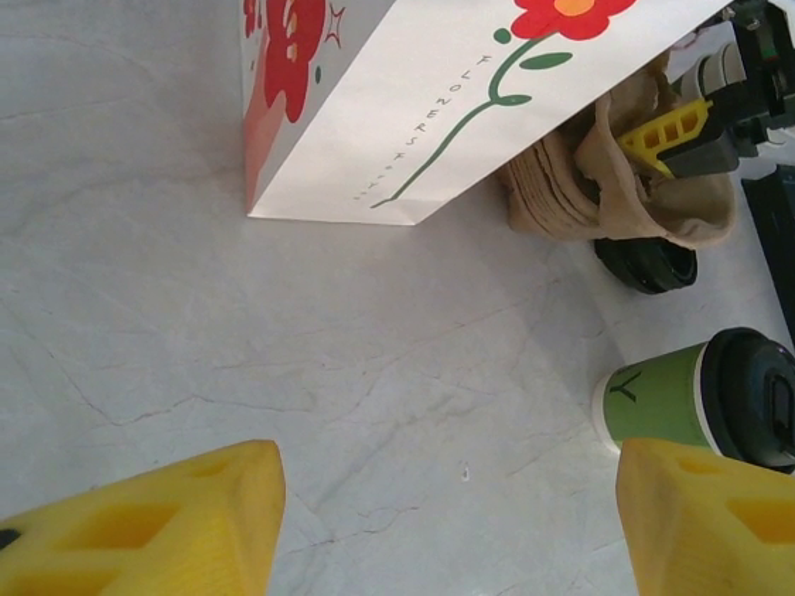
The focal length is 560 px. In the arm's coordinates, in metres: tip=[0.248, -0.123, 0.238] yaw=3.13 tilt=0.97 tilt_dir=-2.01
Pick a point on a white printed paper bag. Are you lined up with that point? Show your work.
White printed paper bag: at (416, 47)
Where the gripper would land, going straight down: (210, 481)
Offset right in the picture ≈ 0.017 m
Offset up in the picture ≈ 0.138 m
Picture right, in the arm's axes = (cos(yaw), sin(yaw)) = (cos(3.13), sin(3.13)) = (-1.000, 0.012)
Picture up, in the arm's axes = (-sin(yaw), cos(yaw)) = (-0.012, -1.000)
Move = offset right × picture right + offset up × picture up = 0.017 × (-1.000, 0.012) + 0.138 × (-0.012, -1.000) = (-0.019, -0.138) m
New position = tip + move = (0.248, -0.123) + (-0.019, -0.138) = (0.229, -0.261) m
Length of the move = √((-0.019)² + (-0.138)²) = 0.139 m
Lined up (within 0.02 m)? 0.139 ≥ 0.02, so no
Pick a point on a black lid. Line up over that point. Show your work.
Black lid: at (758, 404)
Where the gripper would land, going straight down: (210, 481)
Offset right in the picture ≈ 0.259 m
Offset up in the picture ≈ 0.038 m
Picture right, in the arm's axes = (cos(yaw), sin(yaw)) = (cos(3.13), sin(3.13)) = (-1.000, 0.012)
Picture up, in the arm's axes = (-sin(yaw), cos(yaw)) = (-0.012, -1.000)
Move = offset right × picture right + offset up × picture up = 0.259 × (-1.000, 0.012) + 0.038 × (-0.012, -1.000) = (-0.259, -0.035) m
New position = tip + move = (0.248, -0.123) + (-0.259, -0.035) = (-0.011, -0.158) m
Length of the move = √((-0.259)² + (-0.035)²) = 0.261 m
Lined up before the move (within 0.02 m)? 0.261 ≥ 0.02, so no
